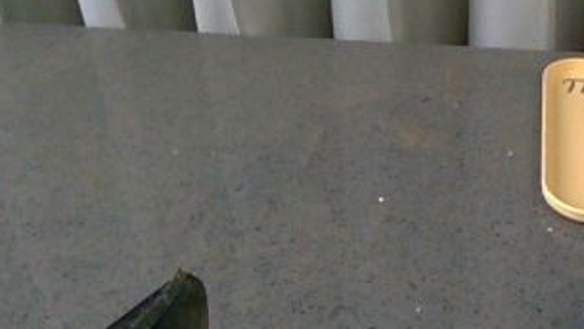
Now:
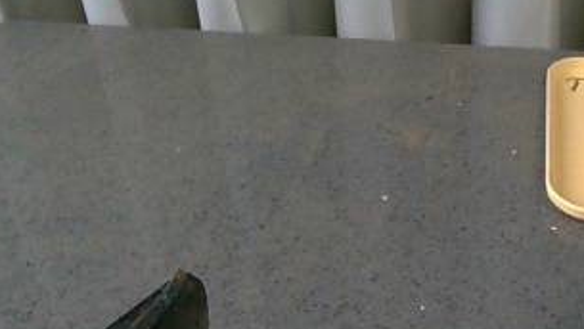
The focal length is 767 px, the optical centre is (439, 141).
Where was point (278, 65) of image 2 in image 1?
[275, 67]
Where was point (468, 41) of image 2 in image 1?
[464, 42]
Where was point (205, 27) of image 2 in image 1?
[202, 29]
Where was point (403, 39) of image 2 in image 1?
[399, 40]
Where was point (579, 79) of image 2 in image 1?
[575, 80]
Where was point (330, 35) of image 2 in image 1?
[327, 37]
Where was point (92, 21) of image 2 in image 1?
[89, 24]
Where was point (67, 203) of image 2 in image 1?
[64, 206]
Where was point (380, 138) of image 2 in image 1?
[376, 140]
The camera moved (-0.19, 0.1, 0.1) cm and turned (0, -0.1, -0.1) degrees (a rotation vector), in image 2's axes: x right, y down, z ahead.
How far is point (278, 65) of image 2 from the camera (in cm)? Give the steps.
Same point in image 1: (275, 67)
Lens distortion: small
With the camera's turn undone = (275, 67) rotated by (0, 0.1, 0.1) degrees = (277, 67)
Shift in y = 67 − 65 = 2 px, too small to triangulate
Depth by eye ≈ 70.1 cm
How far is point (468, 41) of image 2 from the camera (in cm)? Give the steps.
Same point in image 1: (464, 42)
Lens distortion: small
With the camera's turn undone = (464, 42) rotated by (0, 0.1, 0.1) degrees = (466, 42)
Shift in x = 466 − 468 = -2 px, too small to triangulate
Depth by eye ≈ 76.0 cm
